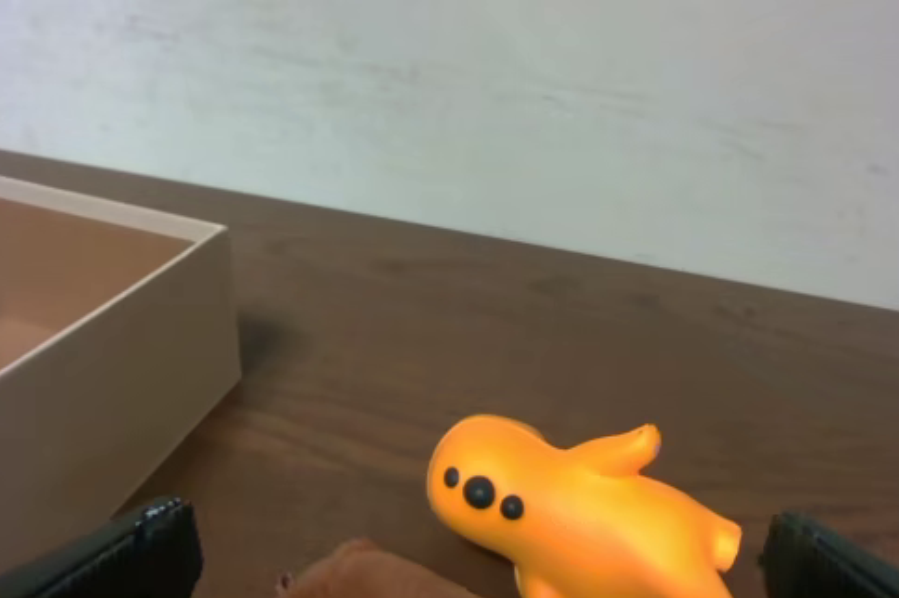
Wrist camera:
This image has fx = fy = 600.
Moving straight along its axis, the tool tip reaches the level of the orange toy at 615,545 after 10.8 cm.
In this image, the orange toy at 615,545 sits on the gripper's right.
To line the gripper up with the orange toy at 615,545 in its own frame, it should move 5.4 cm to the right and 10.3 cm down.
